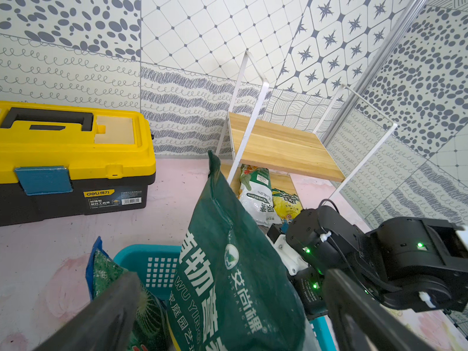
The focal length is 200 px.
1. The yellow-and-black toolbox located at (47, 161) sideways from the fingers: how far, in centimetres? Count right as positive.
-30.8
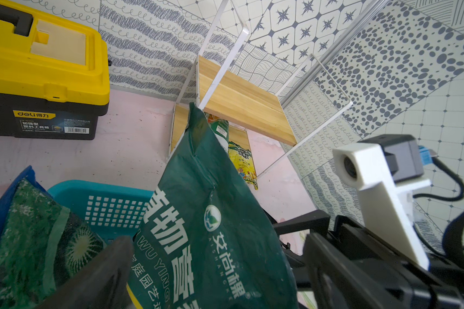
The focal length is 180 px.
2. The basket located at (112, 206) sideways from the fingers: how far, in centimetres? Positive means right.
-18.0
